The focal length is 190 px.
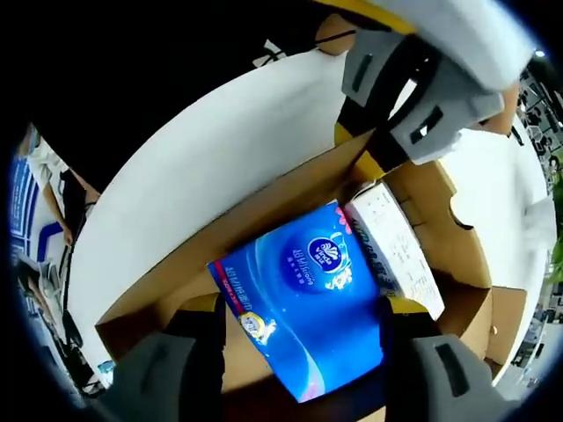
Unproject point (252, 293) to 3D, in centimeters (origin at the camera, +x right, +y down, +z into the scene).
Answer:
(-2.5, 4.7, 10.4)

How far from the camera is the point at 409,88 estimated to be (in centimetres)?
22.4

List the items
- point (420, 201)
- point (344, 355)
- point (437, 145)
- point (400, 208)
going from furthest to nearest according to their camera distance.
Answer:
1. point (400, 208)
2. point (420, 201)
3. point (344, 355)
4. point (437, 145)

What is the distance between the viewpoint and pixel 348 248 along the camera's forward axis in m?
0.11

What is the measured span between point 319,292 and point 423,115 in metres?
0.11

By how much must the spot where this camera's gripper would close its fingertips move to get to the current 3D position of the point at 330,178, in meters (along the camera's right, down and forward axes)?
(0.016, -0.083, 0.010)

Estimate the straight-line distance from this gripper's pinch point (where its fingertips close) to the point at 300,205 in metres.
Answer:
0.07

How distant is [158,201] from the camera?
0.567 feet

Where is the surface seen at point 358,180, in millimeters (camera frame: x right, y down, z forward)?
(51, -28, 141)

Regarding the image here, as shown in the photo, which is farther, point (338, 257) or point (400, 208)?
point (400, 208)

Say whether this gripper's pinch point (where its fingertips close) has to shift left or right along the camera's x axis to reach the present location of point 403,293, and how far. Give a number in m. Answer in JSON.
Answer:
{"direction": "right", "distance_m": 0.061}

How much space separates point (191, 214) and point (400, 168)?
0.20m

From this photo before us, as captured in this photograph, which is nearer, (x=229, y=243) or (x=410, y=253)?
(x=410, y=253)

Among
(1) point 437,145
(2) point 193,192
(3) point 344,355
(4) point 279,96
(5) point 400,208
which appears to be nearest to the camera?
(1) point 437,145

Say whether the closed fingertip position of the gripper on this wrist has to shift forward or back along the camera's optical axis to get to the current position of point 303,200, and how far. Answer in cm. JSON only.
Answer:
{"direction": "forward", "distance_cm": 2.4}

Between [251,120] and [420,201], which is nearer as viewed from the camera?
[420,201]

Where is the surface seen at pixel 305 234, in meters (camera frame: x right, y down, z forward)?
(0.007, 0.011, 0.111)

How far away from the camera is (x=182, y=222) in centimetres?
17.0

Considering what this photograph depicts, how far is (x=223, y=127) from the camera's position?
0.19 meters

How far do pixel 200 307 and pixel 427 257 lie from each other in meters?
0.18

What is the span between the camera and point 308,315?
0.10 m

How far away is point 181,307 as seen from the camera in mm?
79

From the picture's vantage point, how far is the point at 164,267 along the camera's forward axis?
0.292 feet

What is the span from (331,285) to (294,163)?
0.13 metres

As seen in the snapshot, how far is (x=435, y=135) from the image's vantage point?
62mm

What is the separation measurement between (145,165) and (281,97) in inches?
7.91
